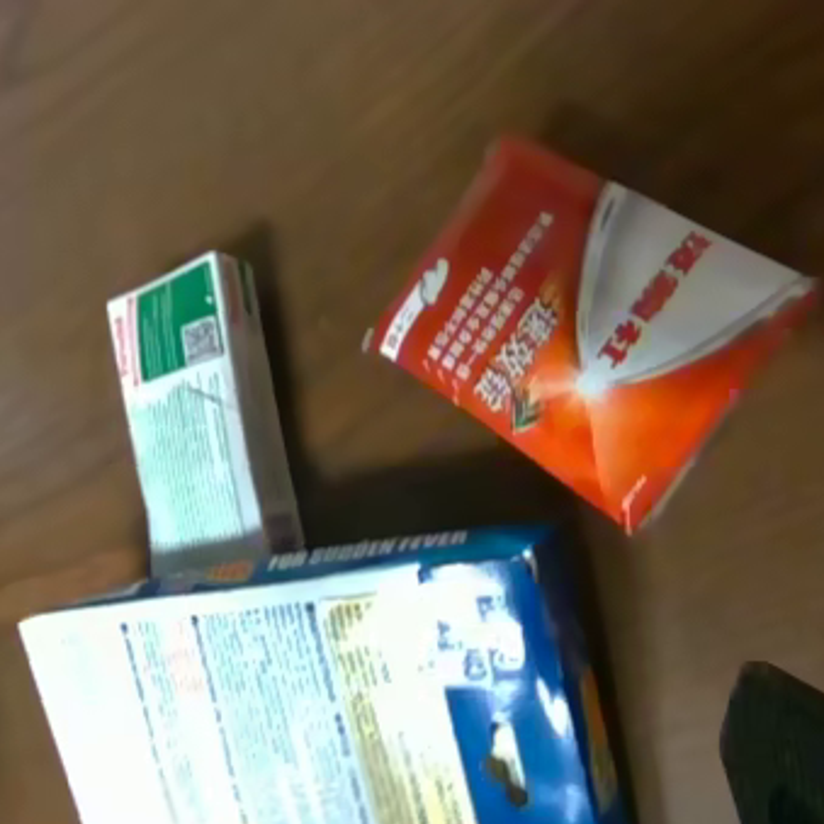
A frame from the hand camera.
**Which way must you shift to be aligned with the red packet at pixel x=591, y=319: left or right?**
Going by the photo, right.

**Quick one: depth of the red packet at pixel x=591, y=319? Use meters.**
Roughly 0.189 meters.

